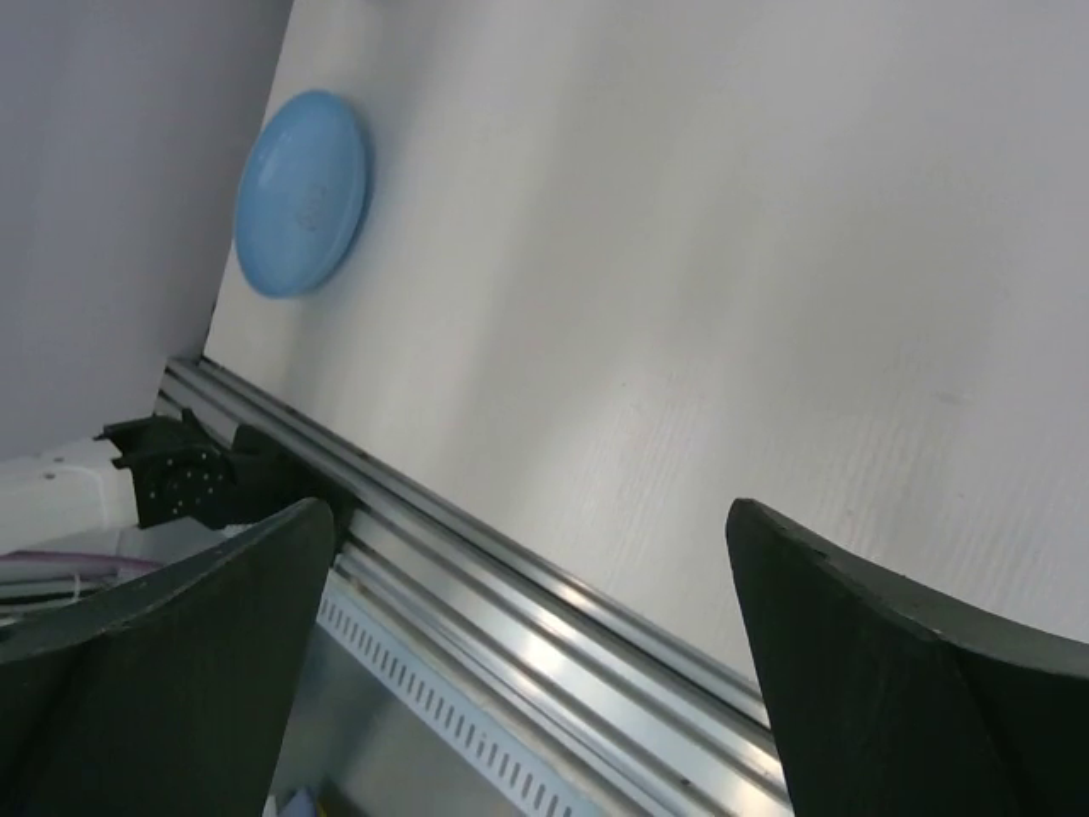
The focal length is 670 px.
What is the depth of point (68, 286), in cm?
70.6
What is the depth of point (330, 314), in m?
0.613
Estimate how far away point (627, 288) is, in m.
0.419
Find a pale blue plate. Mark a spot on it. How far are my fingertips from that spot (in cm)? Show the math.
Where the fingertips would meet: at (527, 504), depth ≈ 14.9 cm
Pale blue plate: at (303, 177), depth ≈ 66.2 cm
Ahead = object depth − fingertip depth = 66.2 − 14.9 = 51.3 cm
Right of the fingertips ≈ -23.7 cm
Down from the fingertips ≈ -25.6 cm
Straight-line distance = √(ahead² + right² + down²) = √(51.3² + (-23.7)² + (-25.6)²) = 62.0 cm
